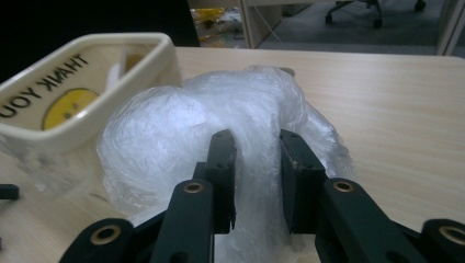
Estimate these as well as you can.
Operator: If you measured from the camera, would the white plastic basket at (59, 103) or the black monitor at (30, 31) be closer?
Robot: The white plastic basket is closer.
